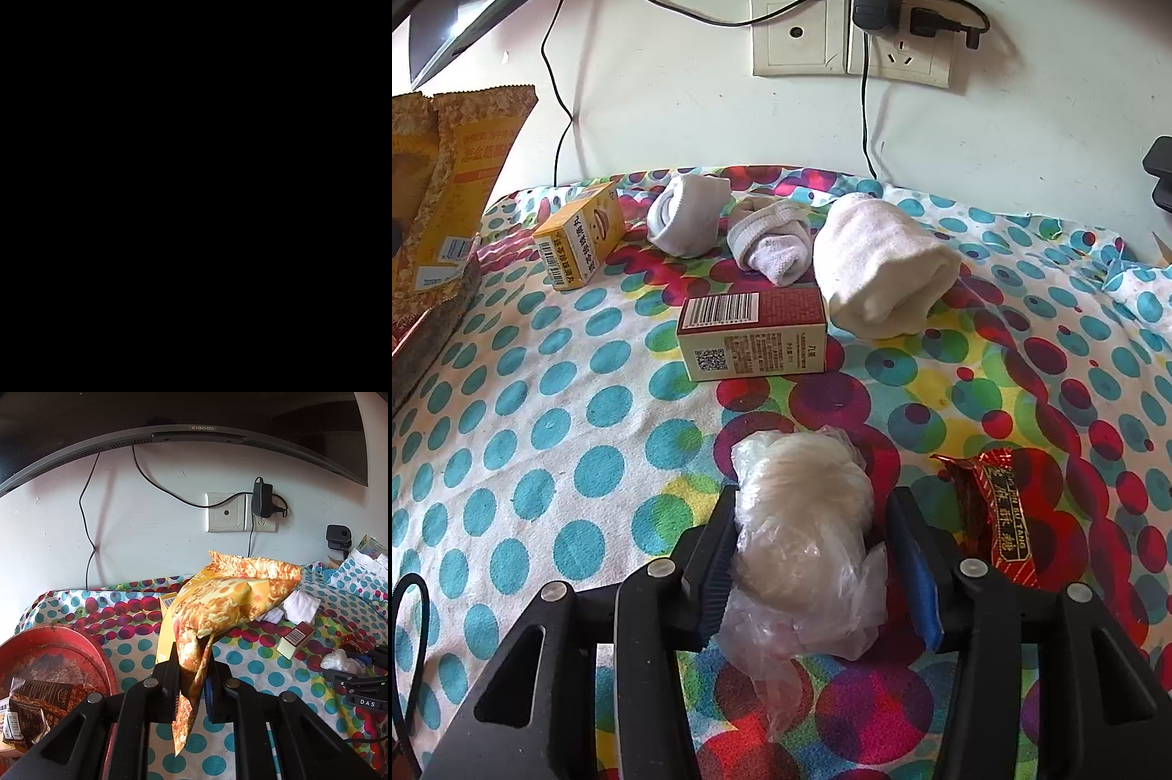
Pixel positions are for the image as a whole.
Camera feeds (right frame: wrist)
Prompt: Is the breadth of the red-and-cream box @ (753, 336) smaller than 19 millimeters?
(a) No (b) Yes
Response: a

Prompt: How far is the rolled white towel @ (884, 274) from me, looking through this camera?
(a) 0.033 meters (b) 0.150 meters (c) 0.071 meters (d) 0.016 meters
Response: b

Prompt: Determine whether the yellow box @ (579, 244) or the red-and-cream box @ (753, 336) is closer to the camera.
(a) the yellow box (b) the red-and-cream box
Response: b

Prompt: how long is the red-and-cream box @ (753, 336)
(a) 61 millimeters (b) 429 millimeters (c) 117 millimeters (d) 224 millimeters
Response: a

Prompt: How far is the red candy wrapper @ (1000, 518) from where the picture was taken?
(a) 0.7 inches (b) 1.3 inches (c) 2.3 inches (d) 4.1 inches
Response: d

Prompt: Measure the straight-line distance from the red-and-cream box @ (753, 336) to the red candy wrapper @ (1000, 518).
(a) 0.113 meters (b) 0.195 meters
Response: a

